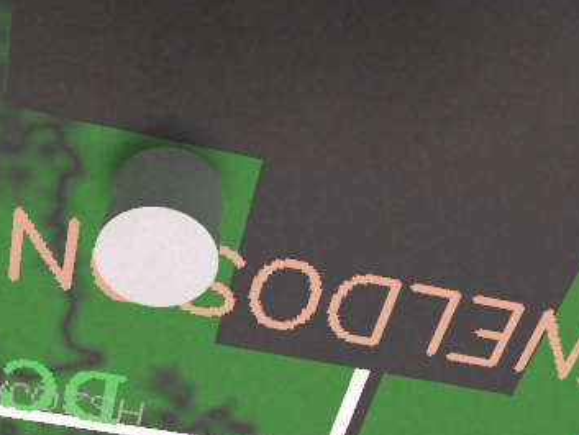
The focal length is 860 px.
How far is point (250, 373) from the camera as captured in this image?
0.653 feet

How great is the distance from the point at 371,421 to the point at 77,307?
75mm

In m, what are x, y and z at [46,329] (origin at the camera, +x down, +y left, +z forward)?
(0.025, 0.054, 0.191)

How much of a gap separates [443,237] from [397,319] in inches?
0.92

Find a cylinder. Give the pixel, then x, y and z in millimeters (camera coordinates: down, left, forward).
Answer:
[161,228], at (2, 22, 151)

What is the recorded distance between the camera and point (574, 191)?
17.4cm

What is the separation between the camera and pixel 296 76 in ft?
0.522

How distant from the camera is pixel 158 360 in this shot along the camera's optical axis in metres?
0.196

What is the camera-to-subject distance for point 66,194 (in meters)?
0.172

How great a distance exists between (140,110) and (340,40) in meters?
0.040

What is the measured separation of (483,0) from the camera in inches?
5.98

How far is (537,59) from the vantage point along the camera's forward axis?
15.8 cm

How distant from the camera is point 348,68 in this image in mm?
158

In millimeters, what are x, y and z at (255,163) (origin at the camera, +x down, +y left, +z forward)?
(-11, 7, 169)
